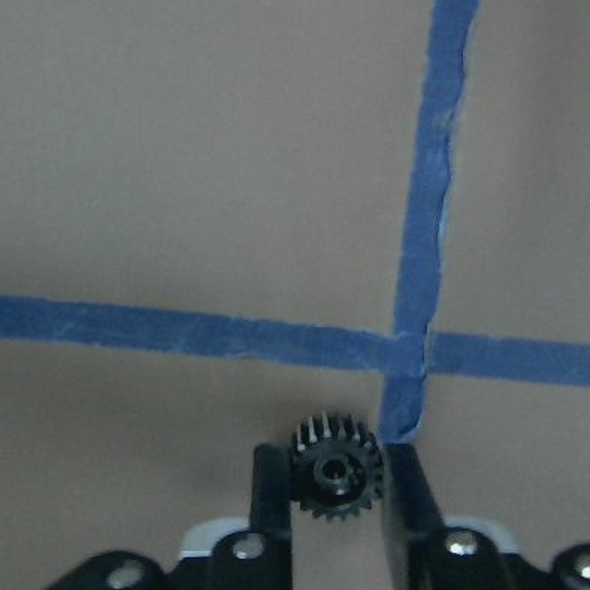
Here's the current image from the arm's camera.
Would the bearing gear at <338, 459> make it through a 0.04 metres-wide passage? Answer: yes
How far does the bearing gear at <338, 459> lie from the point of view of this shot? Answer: Somewhere near 15.2 centimetres.
